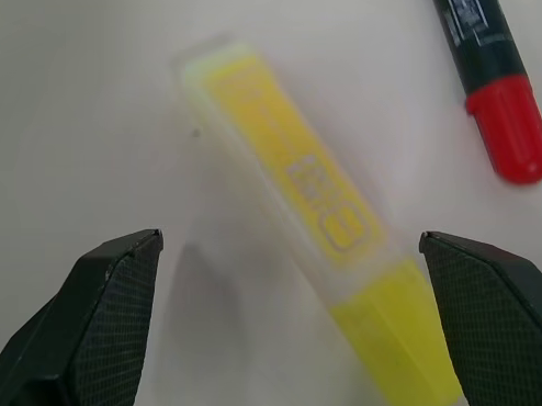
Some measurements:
- How far is it from the highlighter at x=316, y=229 over to the surface at x=510, y=141?
- Approximately 2.8 inches.
- Check if the surface at x=451, y=108 is closer to camera than the surface at x=269, y=167.
- No.
- what depth is the highlighter at x=316, y=229 at
- Approximately 4.4 inches.
- 10 inches: is the surface at x=279, y=232 farther than that from the camera?
- No.
- Along the viewing direction, how far away is the surface at x=354, y=342?
- Approximately 4.5 inches.
- I want to know how far the surface at x=292, y=304 is from the camera.
- Approximately 4.5 inches.
- So how far away from us is the surface at x=201, y=185 in this picture?
- Approximately 4.7 inches.
- Is the surface at x=510, y=141 in excess of 10 inches from the lens?
- No.
